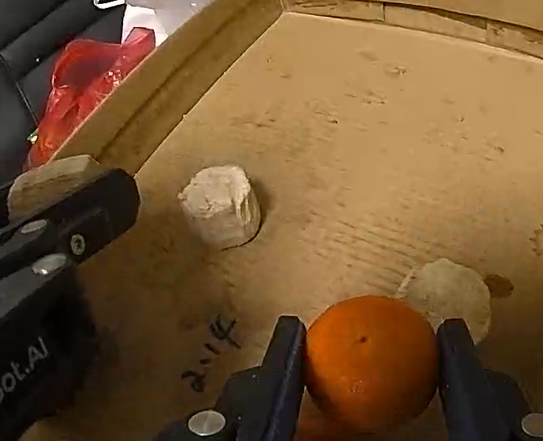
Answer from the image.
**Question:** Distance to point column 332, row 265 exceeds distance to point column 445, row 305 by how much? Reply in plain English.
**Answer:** The camera's distance to point column 332, row 265 is greater than its distance to point column 445, row 305 by 4.2 cm.

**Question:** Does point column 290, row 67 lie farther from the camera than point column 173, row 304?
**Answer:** Yep

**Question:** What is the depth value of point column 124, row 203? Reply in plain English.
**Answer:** The camera is separated from point column 124, row 203 by 14.3 cm.

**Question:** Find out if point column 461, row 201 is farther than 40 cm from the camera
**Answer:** Nope

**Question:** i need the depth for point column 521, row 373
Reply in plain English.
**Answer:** The estimated depth of point column 521, row 373 from the camera is 13.2 cm.

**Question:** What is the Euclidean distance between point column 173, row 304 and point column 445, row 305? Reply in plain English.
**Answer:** The distance separating point column 173, row 304 and point column 445, row 305 is roughly 9.9 cm.

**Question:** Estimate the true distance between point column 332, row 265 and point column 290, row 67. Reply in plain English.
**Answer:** As the crow flies, point column 332, row 265 to point column 290, row 67 is 12.3 cm.

